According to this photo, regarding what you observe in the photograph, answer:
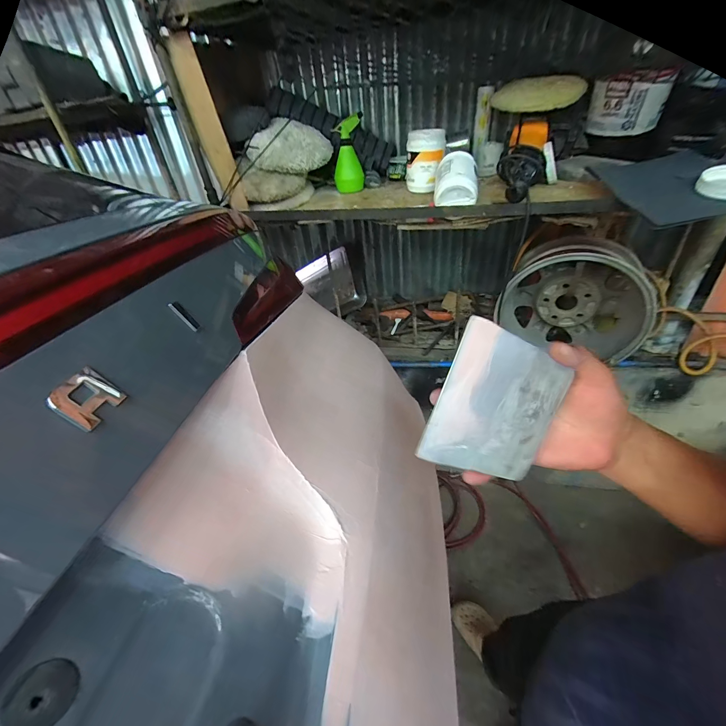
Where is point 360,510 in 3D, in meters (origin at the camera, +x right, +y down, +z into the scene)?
(-0.002, 0.154, 0.341)

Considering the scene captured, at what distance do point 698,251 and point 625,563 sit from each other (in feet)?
3.625

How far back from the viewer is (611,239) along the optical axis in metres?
0.928

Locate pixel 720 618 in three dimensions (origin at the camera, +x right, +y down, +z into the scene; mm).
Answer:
(262, 187, 239)

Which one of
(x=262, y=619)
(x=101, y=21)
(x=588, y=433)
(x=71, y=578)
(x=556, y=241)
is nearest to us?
(x=71, y=578)

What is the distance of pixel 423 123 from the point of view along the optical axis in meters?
1.089

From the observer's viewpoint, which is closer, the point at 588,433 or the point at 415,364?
the point at 588,433

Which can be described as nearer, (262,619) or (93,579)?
(93,579)

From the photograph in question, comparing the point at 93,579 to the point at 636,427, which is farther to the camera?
the point at 636,427

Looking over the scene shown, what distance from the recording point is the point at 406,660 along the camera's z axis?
30.1cm

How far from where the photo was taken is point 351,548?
12.08 inches

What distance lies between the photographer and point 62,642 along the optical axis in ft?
0.624

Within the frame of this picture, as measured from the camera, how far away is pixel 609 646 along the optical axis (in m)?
0.299

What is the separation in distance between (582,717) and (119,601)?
0.377 meters

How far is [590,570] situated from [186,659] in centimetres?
154.2

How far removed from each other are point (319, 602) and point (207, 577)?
0.095 meters

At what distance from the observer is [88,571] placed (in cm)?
21.3

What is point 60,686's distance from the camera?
0.593 ft

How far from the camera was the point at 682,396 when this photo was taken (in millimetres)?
1128

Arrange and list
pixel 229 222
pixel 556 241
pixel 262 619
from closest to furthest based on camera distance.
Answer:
pixel 262 619, pixel 229 222, pixel 556 241

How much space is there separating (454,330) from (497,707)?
48.89 inches

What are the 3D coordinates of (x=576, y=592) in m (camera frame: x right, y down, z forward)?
(0.788, 0.849, 1.208)

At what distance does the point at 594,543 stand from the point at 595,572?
4.01 inches
